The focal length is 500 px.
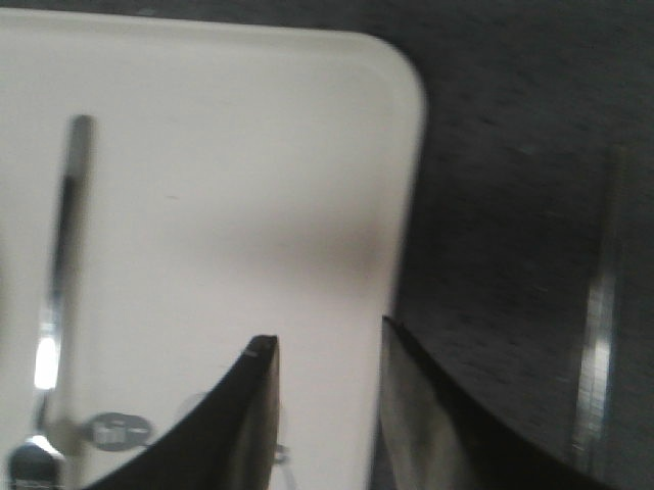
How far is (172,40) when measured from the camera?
0.704 ft

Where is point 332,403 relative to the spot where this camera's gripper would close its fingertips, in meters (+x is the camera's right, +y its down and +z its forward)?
(0.001, 0.044, 0.108)

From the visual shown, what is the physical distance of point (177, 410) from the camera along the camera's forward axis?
0.225 metres

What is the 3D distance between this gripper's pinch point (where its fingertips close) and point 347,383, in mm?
113

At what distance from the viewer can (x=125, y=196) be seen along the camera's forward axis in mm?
220

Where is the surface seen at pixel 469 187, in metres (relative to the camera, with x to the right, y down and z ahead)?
(0.063, -0.020, 0.220)

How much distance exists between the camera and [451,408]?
80mm

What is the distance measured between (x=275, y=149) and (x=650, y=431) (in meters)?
0.207

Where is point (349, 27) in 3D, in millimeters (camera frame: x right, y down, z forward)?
(11, -88, 215)

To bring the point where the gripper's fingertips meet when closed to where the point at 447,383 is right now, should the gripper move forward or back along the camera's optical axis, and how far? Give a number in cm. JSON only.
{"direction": "back", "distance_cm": 2.8}

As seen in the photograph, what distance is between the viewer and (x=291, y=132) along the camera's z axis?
21.7 centimetres

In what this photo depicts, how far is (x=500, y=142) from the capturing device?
21.9 centimetres

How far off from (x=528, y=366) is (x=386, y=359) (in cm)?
14.3

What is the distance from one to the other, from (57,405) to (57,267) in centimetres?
6.2

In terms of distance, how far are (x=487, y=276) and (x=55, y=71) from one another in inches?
8.14

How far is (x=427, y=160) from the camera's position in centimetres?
21.9

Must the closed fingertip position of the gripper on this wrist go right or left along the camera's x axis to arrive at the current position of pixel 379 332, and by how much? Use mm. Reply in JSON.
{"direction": "right", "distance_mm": 21}

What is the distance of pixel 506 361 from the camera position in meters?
0.224

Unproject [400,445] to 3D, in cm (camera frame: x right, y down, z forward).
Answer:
(1.5, 4.1, 9.9)

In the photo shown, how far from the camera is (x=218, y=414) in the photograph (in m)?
0.080

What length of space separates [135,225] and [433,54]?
14.9cm

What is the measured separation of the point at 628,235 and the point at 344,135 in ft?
0.428
